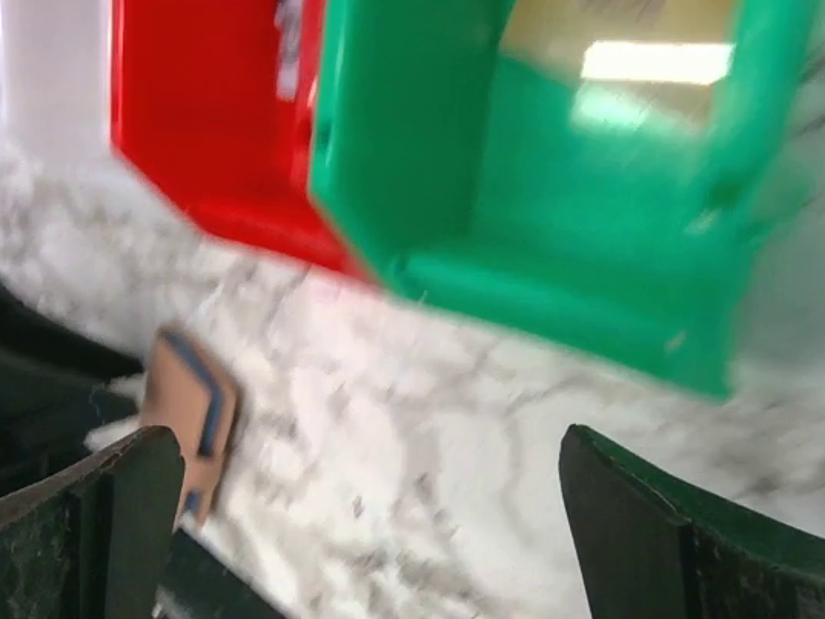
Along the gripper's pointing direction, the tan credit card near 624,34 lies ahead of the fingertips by 12.9 cm.
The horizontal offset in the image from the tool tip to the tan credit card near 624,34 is 7.9 cm to the right.
